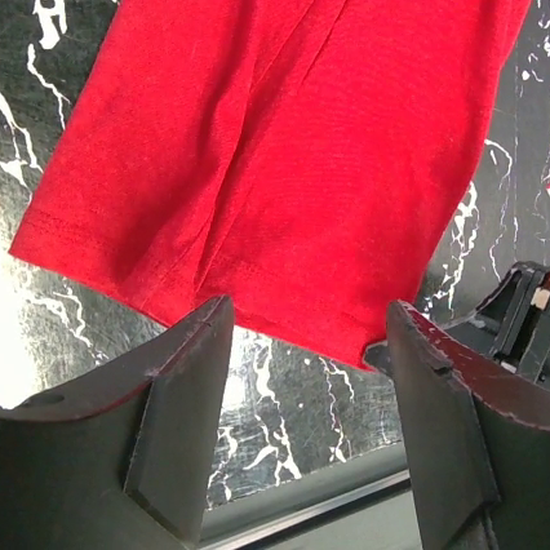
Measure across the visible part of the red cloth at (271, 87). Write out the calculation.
True span ≈ 23.9 cm
Edge pixels: (115, 17), (471, 176)
Apparent span = √((471 − 115)² + (176 − 17)²) = 390 px
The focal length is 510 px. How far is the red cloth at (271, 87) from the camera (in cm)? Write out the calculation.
Distance from the camera = focal length × true span / apparent span = 510 × 23.9 / 390 = 31.3 cm
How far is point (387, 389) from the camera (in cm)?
35.8
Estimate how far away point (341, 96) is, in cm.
30.1
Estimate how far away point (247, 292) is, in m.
0.296
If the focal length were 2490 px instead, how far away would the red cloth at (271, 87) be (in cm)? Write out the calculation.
Distance from the camera = focal length × true span / apparent span = 2490 × 23.9 / 390 = 152.6 cm
